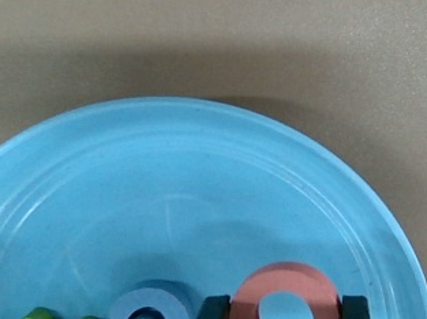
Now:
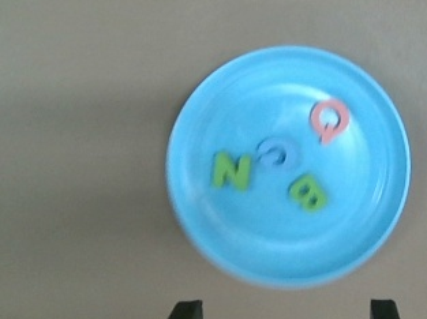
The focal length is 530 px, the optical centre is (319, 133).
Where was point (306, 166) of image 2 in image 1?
out of view
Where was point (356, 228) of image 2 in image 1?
out of view
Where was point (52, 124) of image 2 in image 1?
out of view
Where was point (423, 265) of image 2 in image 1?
out of view
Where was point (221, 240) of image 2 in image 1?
out of view
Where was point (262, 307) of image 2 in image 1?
out of view
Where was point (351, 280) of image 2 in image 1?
out of view
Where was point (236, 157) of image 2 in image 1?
out of view
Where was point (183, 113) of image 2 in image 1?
out of view
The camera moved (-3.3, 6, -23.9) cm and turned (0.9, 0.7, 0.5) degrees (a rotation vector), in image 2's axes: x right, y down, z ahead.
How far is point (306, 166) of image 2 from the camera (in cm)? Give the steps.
Same point in image 1: out of view, so can't triangulate
Estimated depth ≈ 44.9 cm
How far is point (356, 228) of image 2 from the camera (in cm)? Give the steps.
Same point in image 1: out of view, so can't triangulate
Estimated depth ≈ 44.4 cm
